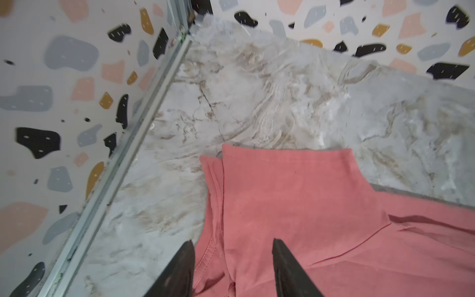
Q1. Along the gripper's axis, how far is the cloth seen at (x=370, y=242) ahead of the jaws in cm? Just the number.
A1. 7.9

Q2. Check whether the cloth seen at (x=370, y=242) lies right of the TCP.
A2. Yep.

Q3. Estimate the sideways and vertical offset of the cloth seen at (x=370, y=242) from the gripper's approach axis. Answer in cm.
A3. right: 17.5 / down: 10.0

